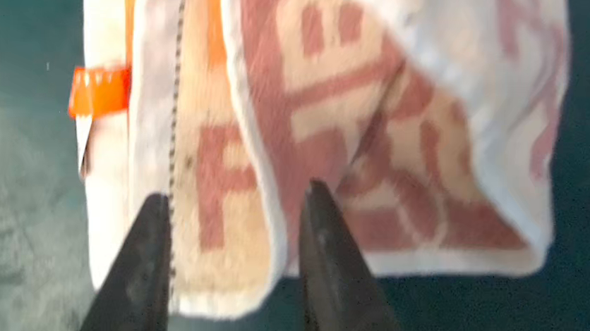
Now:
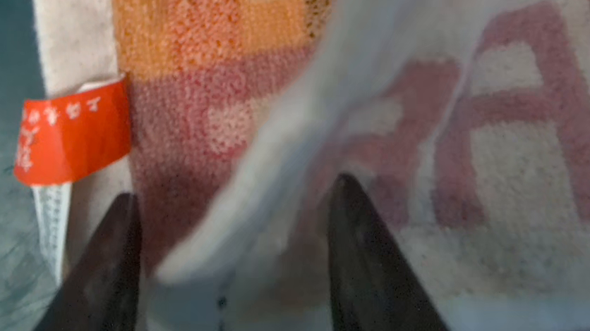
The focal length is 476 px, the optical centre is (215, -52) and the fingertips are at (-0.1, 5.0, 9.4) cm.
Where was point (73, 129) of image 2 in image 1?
[97, 89]
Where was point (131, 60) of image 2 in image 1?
[132, 58]
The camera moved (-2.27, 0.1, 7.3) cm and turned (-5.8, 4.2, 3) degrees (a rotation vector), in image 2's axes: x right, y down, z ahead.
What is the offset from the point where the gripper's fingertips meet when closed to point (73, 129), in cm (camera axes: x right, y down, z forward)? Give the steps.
Match in image 1: (97, 89)
Lens distortion: small, but non-square pixels can throw off triangulation
Depth ~ 8.3 cm
Right of the camera ~ -2.5 cm
Down from the camera ~ 3.0 cm
Offset = (right, down, depth) - fingertips = (-2.5, 3.0, 8.3) - (-0.1, 5.0, 9.4) = (-2.4, -2.0, -1.1) cm
Between the fingers? no
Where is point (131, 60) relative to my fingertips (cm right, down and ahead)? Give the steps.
Match in image 1: (132, 58)
Lens distortion: small, but non-square pixels can throw off triangulation
Depth ~ 9.7 cm
Right of the camera ~ -1.7 cm
Down from the camera ~ 2.1 cm
Offset = (right, down, depth) - fingertips = (-1.7, 2.1, 9.7) - (-0.1, 5.0, 9.4) = (-1.6, -2.9, 0.3) cm
Between the fingers? no
